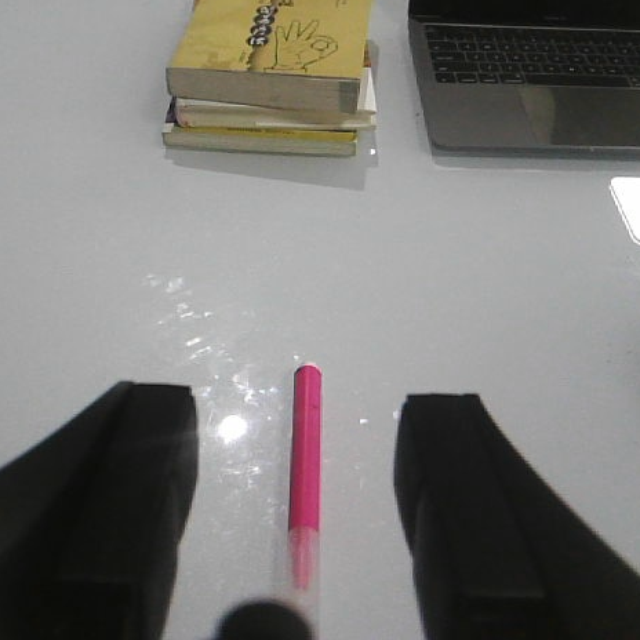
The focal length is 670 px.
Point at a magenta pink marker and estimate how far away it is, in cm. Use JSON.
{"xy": [306, 397], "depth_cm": 37.2}
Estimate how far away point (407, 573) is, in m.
0.32
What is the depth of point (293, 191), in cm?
51.0
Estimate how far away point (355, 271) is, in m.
0.46
